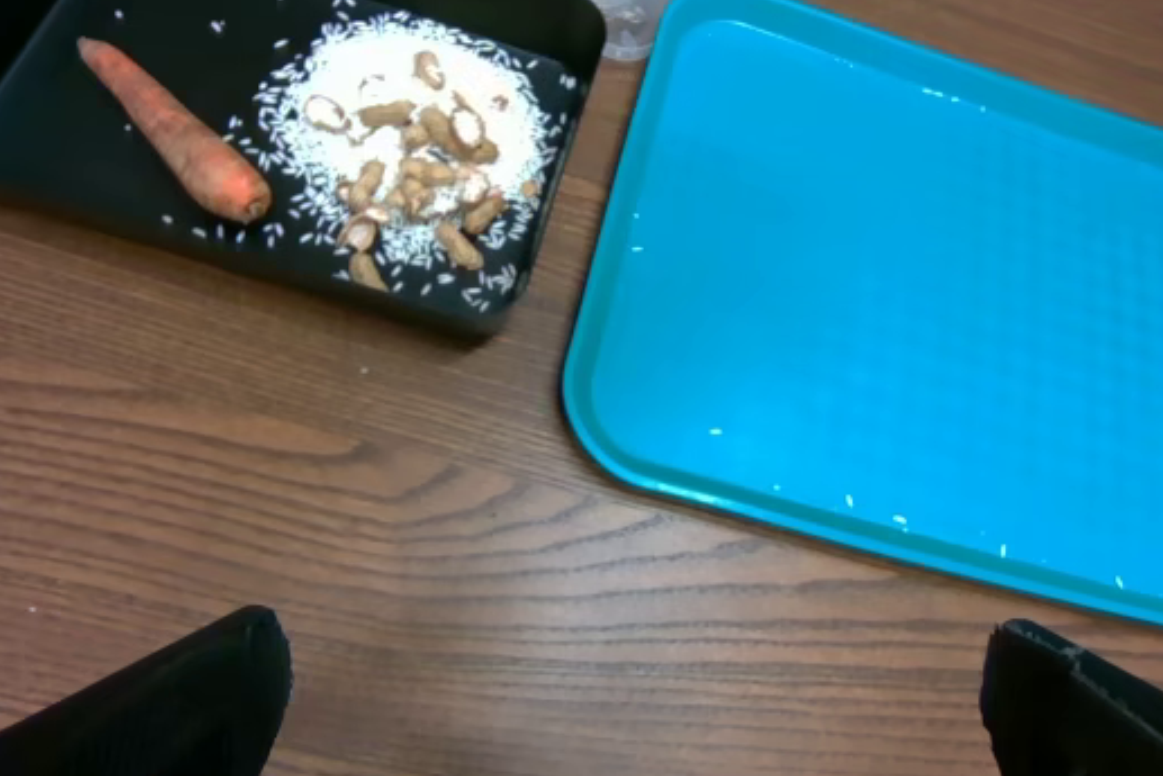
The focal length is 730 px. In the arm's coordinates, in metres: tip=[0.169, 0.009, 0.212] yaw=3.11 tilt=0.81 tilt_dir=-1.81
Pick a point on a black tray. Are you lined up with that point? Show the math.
Black tray: at (23, 138)
Spot straight below the gripper: (522, 641)
Offset right in the picture: about -0.235 m
Offset up in the picture: about 0.210 m
Picture right, in the arm's axes = (cos(yaw), sin(yaw)) = (cos(3.11), sin(3.11)) = (-1.000, 0.032)
Picture up, in the arm's axes = (-sin(yaw), cos(yaw)) = (-0.032, -1.000)
Move = offset right * picture right + offset up * picture up = -0.235 * (-1.000, 0.032) + 0.210 * (-0.032, -1.000) = (0.228, -0.218) m
Goal = tip + move = (0.169, 0.009) + (0.228, -0.218) = (0.397, -0.209) m
Length of the move = sqrt(0.228^2 + (-0.218)^2) = 0.315 m
Lined up (within 0.02 m)? 0.315 >= 0.02, so no
